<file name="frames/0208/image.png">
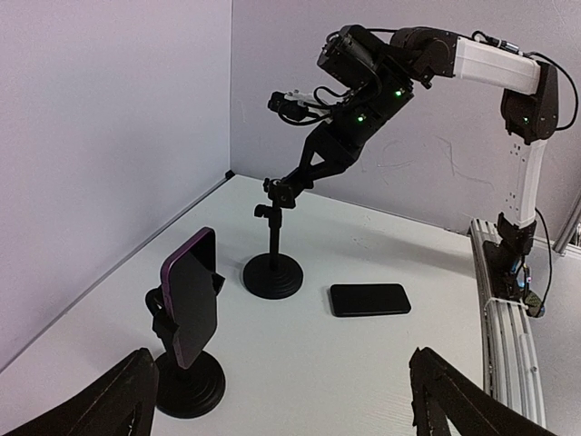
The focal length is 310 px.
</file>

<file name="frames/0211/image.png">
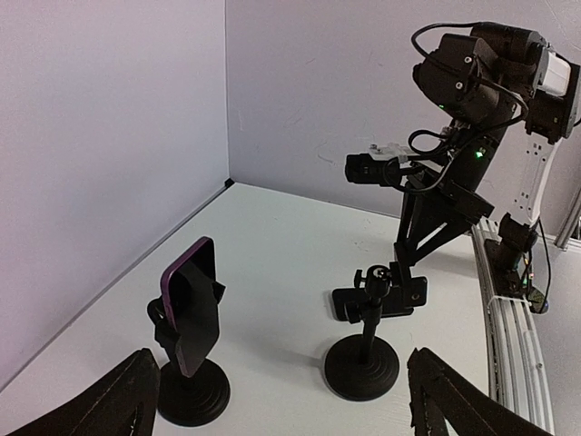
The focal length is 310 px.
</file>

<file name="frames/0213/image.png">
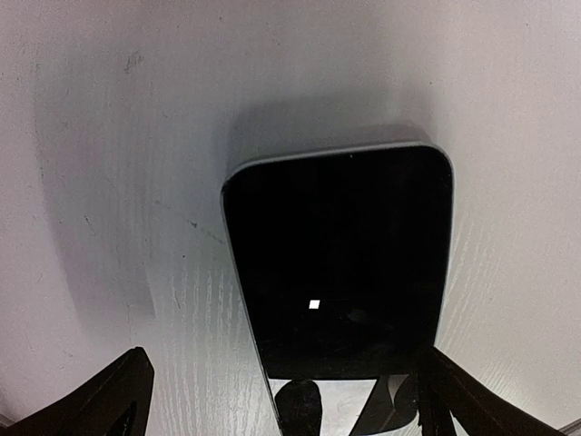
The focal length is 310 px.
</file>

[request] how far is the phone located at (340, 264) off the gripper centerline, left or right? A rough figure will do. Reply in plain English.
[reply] From here, 19 millimeters right.
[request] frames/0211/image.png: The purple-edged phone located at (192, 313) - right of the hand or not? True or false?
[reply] False.
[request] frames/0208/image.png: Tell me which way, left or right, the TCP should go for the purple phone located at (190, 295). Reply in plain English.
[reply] Left, that's it.
